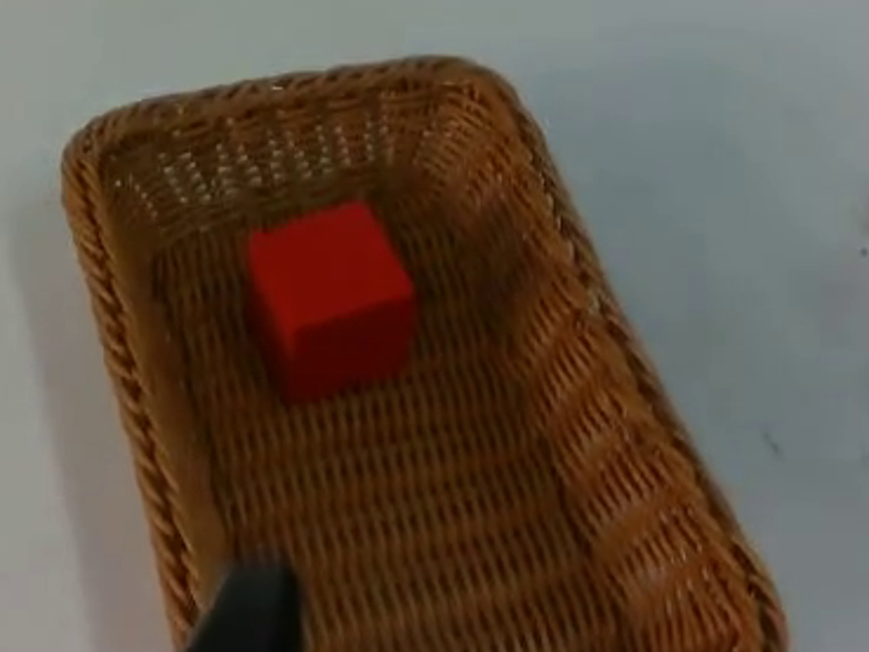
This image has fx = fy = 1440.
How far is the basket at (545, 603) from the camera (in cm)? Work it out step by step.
Actual span: about 18.4 cm
Edges: (142, 494), (650, 367)
Span in the image = sqrt((650 - 142)^2 + (494 - 367)^2) = 524 px
Distance = focal length * actual span / span in the image = 1440 * 18.4 / 524 = 50.6 cm
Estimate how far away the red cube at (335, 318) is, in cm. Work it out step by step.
Actual span: about 6.6 cm
Edges: (306, 217), (355, 384)
Span in the image = sqrt((355 - 306)^2 + (384 - 217)^2) = 174 px
Distance = focal length * actual span / span in the image = 1440 * 6.6 / 174 = 54.6 cm
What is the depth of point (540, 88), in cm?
68.2
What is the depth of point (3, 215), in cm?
61.9
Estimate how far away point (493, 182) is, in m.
0.581
